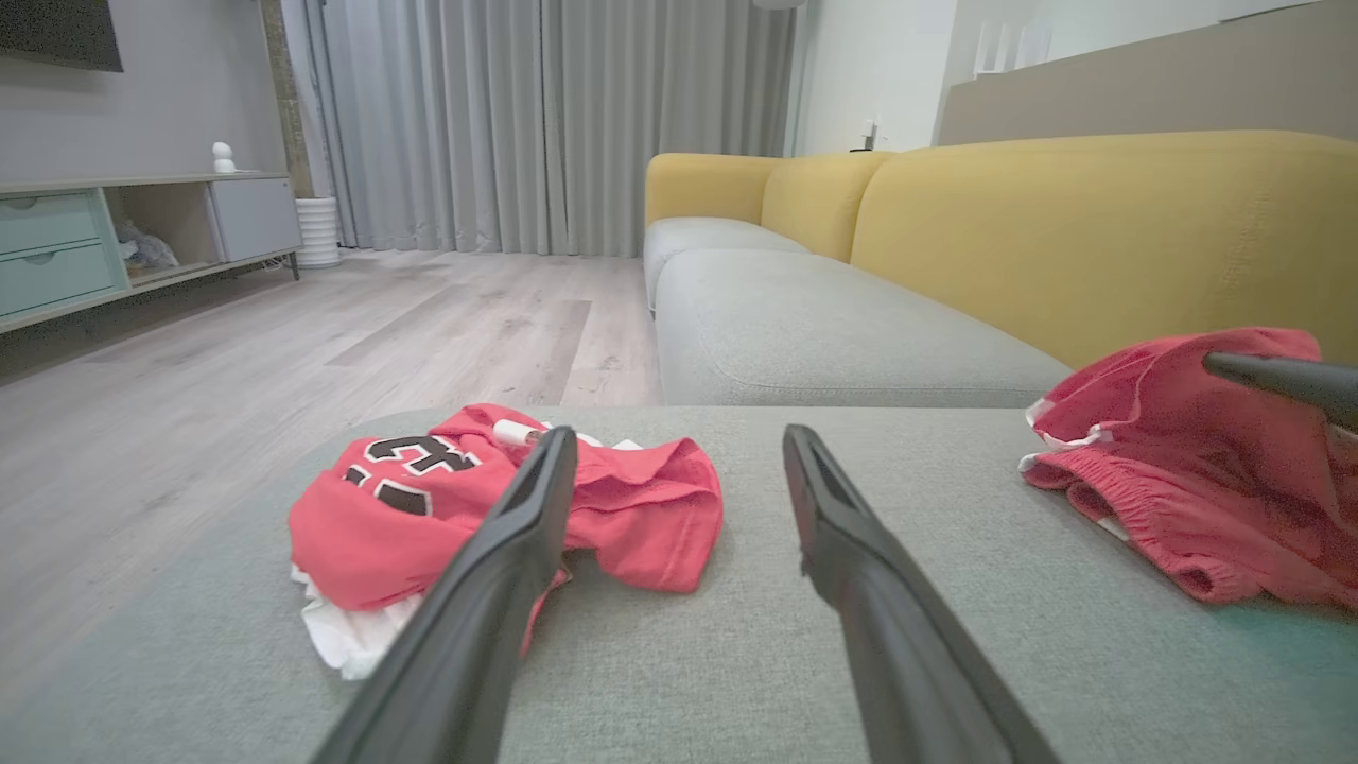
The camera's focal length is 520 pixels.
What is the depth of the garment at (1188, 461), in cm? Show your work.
Actual size ≈ 13.2 cm
Edge pixels: (1188, 336), (1188, 593)
Apparent size = 593 - 336 = 257 px
Depth = focal length · actual size / apparent size = 520 · 13.2 / 257 = 26.7 cm
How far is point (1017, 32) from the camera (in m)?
1.574
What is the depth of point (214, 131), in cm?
230.8
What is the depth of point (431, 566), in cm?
21.7
